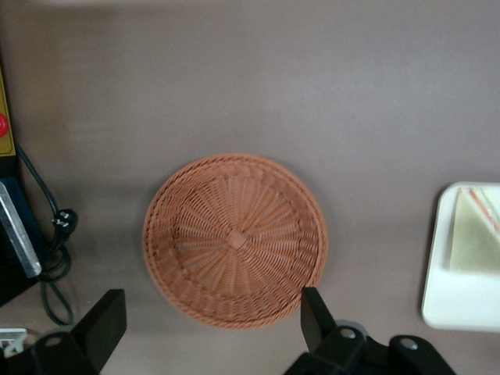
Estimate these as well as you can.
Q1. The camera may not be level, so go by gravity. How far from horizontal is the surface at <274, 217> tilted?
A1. 1 degree

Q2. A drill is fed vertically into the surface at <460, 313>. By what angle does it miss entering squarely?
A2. 1 degree

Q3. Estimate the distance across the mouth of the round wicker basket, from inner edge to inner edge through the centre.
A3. 10.8in

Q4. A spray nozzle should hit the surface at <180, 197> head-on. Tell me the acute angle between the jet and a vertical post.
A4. 48 degrees

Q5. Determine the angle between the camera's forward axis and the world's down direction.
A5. 10 degrees

